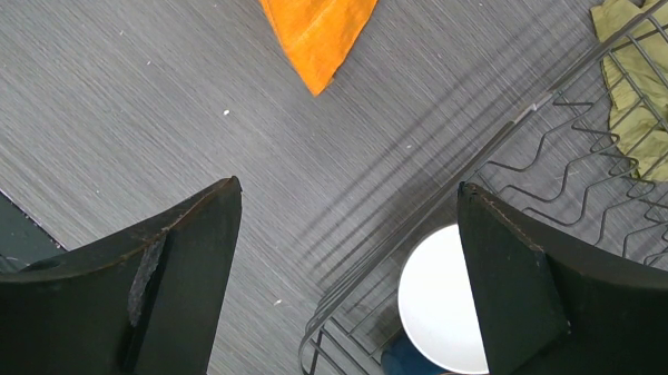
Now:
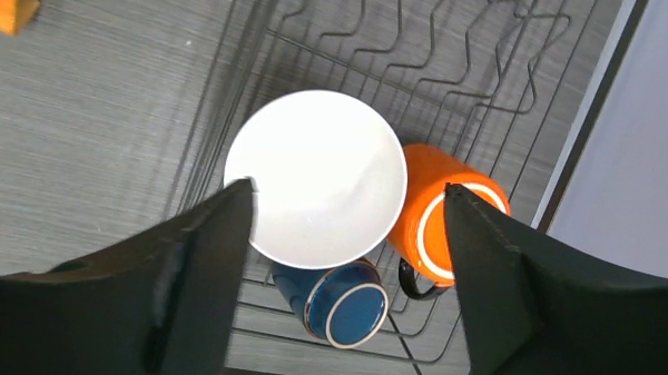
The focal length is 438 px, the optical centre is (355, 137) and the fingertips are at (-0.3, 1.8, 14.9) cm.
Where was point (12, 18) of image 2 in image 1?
[322, 87]
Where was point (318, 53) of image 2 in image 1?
[498, 196]
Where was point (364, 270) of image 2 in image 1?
out of view
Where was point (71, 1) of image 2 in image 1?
[351, 87]
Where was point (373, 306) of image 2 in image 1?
out of view
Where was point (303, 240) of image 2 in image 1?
[429, 337]
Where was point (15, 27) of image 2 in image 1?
[319, 92]
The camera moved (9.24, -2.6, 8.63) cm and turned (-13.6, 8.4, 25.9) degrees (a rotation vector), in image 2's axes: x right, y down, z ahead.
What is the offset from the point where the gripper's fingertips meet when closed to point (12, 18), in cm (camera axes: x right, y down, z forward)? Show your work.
Match in image 1: (322, 87)
Lens distortion: small
Without the rotation = (322, 87) rotated by (13.6, -8.4, -25.9) degrees = (210, 14)
Parallax in x = 210 - 12 = 198 px
Pixels from centre = 210 - 355 = -145 px
Depth = (focal length * move right - pixels from centre * move ahead) / parallax = (438 * 9.24 - (-145) * 8.63) / 198 = (4047.12 - (-1251.35)) / 198 = 5298.47 / 198 = 26.8 cm
Right of the camera ~ -21.3 cm
Down from the camera ~ -7.4 cm
From the fingertips = (right, down, depth) - fingertips = (-21.3, -7.4, 26.8) - (-0.3, 1.8, 14.9) = (-21.0, -9.2, 11.9) cm
Between the fingers? no
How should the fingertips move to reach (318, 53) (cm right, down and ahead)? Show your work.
Match in image 1: (498, 196)
Lens distortion: small
Without the rotation = (498, 196) rotated by (13.6, -8.4, -25.9) degrees = (421, 42)
Parallax in x = 421 - 318 = 103 px
Pixels from centre = 421 - 355 = 66 px
Depth = (focal length * move right - pixels from centre * move ahead) / parallax = (438 * 9.24 - 66 * 8.63) / 103 = (4047.12 - 569.58) / 103 = 3477.54 / 103 = 33.8 cm
Right of the camera = (x - centre x) * depth / focal length = (318 - 355) * 33.8 / 438 = -2.9 cm
Down from the camera = (y - centre y) * depth / focal length = (53 - 137) * 33.8 / 438 = -6.5 cm
From the fingertips = (right, down, depth) - fingertips = (-2.9, -6.5, 33.8) - (-0.3, 1.8, 14.9) = (-2.6, -8.3, 18.9) cm
Between the fingers? no
